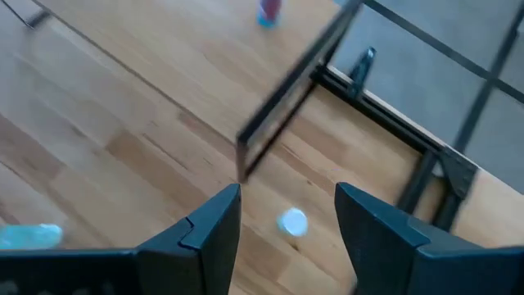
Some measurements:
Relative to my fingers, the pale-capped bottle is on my right.
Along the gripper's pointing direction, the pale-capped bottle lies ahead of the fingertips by 157mm.
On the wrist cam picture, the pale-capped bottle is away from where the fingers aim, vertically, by 128mm down.
